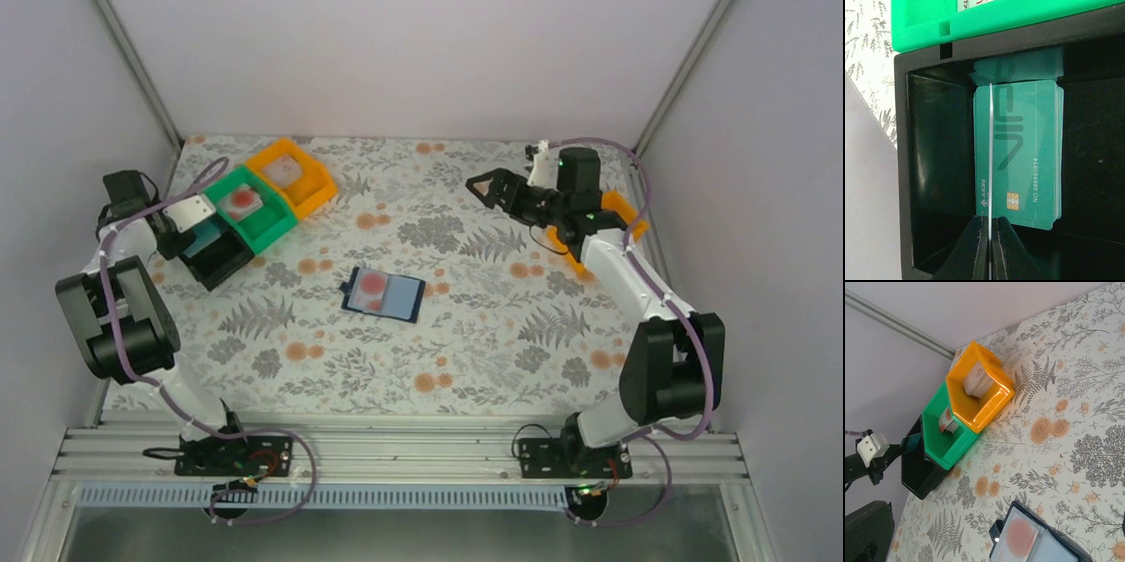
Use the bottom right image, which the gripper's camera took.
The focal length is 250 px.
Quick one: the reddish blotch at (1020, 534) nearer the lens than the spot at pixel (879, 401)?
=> yes
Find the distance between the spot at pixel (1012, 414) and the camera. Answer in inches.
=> 19.5in
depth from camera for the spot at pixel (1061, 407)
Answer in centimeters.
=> 40.1cm
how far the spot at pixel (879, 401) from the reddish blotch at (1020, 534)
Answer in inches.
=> 23.1in
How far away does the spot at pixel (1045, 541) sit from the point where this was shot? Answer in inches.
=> 13.3in
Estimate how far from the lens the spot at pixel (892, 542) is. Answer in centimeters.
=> 75.7cm
